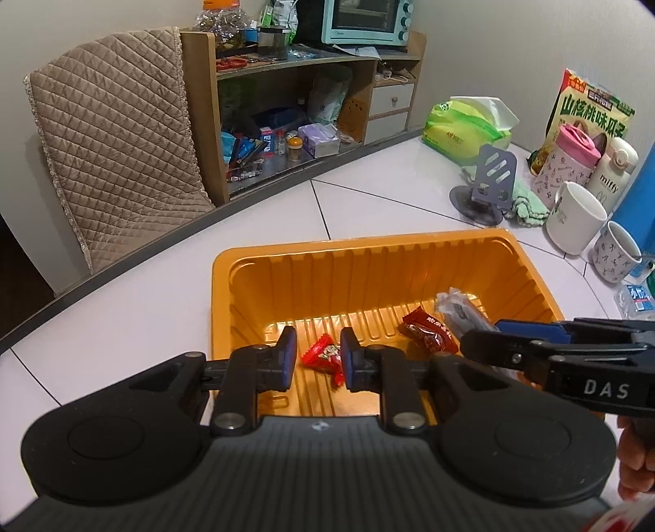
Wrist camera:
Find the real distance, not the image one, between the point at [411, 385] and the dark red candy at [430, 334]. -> about 18.4 cm
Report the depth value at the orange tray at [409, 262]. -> about 24.8 cm
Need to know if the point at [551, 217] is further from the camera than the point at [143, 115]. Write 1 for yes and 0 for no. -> 0
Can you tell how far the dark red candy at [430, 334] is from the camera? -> about 24.3 cm
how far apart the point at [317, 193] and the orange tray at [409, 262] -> about 17.7 cm
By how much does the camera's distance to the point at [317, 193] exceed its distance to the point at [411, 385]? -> about 30.6 cm
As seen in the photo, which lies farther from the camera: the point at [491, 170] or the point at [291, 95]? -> the point at [291, 95]
